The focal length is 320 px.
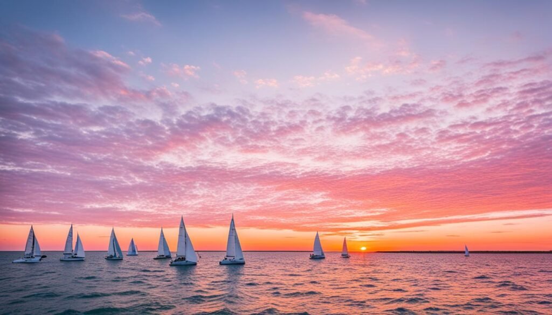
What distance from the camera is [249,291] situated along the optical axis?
167 ft

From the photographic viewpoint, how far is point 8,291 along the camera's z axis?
5128cm

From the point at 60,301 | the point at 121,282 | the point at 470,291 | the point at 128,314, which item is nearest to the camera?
the point at 128,314

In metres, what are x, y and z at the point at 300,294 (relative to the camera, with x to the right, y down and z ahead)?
(3.64, 20.38, 47.66)

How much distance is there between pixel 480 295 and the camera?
48.1 metres

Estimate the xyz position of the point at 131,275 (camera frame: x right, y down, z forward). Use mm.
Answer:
(-34095, 28041, 76000)

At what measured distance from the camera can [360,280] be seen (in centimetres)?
6888

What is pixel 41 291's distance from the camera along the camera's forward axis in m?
51.0

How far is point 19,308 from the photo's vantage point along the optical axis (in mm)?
38250

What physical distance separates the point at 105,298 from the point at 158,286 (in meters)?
13.9

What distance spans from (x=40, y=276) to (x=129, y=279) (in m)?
24.0

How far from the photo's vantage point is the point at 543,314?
117 feet

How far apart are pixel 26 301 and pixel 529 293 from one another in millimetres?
72522

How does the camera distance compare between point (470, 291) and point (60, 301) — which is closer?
point (60, 301)

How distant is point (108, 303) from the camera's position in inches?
1606

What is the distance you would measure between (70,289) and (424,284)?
62365 millimetres

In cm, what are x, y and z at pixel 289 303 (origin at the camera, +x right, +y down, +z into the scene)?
(168, 1859, 4091)

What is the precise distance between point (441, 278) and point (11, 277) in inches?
3885

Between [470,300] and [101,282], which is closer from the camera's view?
[470,300]

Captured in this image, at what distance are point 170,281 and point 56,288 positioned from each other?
18895 mm

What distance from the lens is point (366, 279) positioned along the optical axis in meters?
70.1

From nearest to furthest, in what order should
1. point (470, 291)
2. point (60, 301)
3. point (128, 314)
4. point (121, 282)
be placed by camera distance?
1. point (128, 314)
2. point (60, 301)
3. point (470, 291)
4. point (121, 282)

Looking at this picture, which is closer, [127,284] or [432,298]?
[432,298]
